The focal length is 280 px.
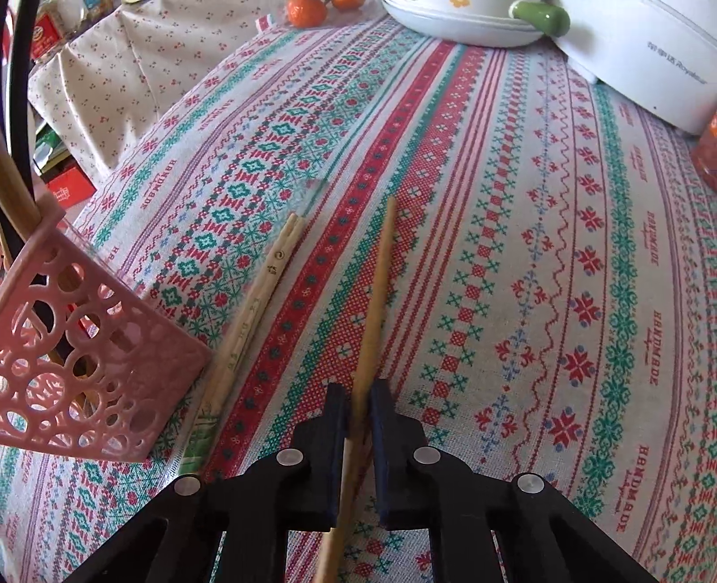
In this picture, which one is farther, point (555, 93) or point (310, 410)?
point (555, 93)

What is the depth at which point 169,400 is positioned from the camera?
0.390 feet

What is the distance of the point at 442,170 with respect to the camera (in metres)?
0.168

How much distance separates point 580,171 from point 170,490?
0.247m

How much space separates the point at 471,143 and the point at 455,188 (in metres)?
0.041

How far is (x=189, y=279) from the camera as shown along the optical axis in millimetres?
156

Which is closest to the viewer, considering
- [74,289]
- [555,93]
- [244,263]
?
[74,289]

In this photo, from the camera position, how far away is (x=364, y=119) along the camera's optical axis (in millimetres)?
191

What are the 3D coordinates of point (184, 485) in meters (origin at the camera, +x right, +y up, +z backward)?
(-0.044, -0.046, -0.065)

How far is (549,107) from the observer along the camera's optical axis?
7.45 inches

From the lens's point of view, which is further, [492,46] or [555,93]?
[492,46]

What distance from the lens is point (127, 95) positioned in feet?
1.341

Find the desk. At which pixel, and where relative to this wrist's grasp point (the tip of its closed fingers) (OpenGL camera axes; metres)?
(516, 251), offset (0.073, 0.061, -0.017)

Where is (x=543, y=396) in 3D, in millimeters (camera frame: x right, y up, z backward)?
(76, -39, -119)

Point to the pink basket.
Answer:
(90,358)

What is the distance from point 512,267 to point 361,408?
93 mm

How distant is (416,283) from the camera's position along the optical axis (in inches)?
5.66

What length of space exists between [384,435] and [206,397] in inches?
3.22

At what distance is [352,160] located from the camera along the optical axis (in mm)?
176
